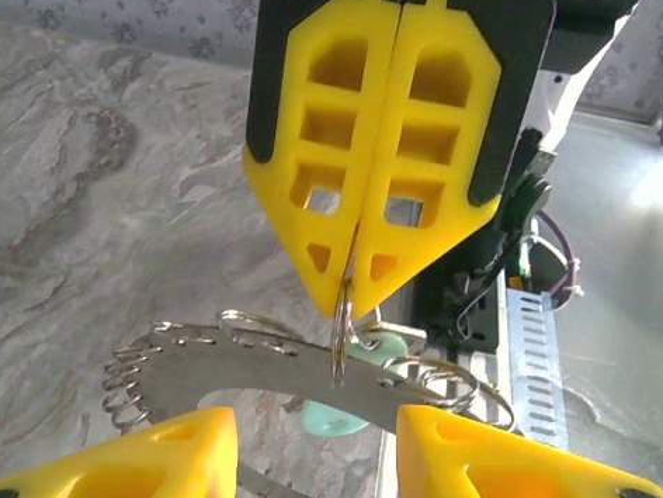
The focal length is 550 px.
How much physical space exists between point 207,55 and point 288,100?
718mm

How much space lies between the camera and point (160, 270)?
17.83 inches

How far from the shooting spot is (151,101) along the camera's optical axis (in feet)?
1.985

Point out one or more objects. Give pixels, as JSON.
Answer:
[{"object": "small mint-green-headed key", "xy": [336, 425]}]

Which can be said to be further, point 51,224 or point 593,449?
point 51,224

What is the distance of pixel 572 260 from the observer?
50.8cm

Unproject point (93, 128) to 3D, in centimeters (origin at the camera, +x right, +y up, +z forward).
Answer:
(-25.0, 12.6, 56.2)

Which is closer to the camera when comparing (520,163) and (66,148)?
(520,163)

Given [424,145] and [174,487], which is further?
[424,145]

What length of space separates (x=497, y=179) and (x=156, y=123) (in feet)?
1.774

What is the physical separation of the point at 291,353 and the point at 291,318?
1.024 feet

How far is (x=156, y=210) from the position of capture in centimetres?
49.8

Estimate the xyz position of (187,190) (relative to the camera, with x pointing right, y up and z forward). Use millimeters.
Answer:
(-137, 56, 518)

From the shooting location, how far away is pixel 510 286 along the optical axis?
49.6 cm

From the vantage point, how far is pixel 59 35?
0.677 m

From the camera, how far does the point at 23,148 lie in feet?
1.736

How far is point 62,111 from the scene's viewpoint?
57.6 centimetres

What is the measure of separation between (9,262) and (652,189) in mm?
641
